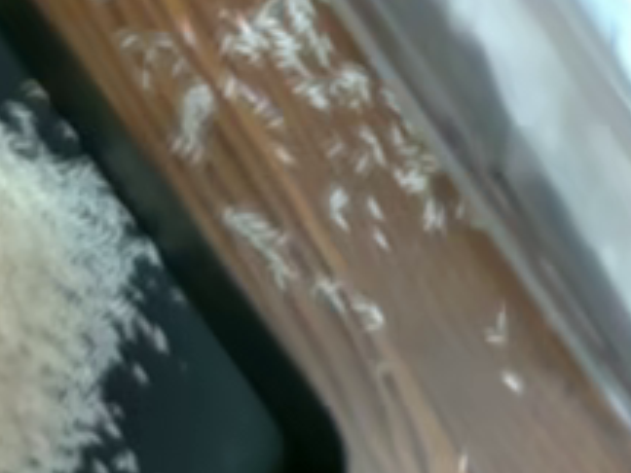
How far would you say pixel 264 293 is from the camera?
0.962 feet

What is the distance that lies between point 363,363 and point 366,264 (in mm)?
31

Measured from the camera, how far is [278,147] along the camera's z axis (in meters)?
0.300

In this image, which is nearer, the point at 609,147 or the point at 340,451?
the point at 609,147

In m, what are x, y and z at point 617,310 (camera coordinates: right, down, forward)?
(0.084, 0.022, 0.288)

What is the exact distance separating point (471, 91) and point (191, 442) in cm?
13.1

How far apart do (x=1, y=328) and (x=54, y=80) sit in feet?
0.255

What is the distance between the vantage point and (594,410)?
31.0 cm

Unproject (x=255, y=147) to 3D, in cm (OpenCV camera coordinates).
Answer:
(-2.0, -2.8, 29.9)

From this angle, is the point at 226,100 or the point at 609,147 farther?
the point at 226,100

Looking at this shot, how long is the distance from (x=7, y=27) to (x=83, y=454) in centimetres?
13.2

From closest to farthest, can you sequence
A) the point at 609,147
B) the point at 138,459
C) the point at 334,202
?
the point at 609,147, the point at 138,459, the point at 334,202

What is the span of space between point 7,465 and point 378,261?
12.9 centimetres

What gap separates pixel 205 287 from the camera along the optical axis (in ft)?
0.943

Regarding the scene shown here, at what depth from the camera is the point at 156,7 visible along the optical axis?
29.8cm

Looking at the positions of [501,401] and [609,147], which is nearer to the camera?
[609,147]

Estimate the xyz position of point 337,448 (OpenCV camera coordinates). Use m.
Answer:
(0.006, 0.064, 0.290)

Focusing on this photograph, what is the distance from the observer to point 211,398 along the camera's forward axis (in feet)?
0.930

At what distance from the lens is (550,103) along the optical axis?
252mm

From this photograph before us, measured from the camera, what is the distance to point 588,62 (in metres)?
0.214

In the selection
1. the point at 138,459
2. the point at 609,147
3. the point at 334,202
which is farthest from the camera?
the point at 334,202

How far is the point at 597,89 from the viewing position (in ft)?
0.709
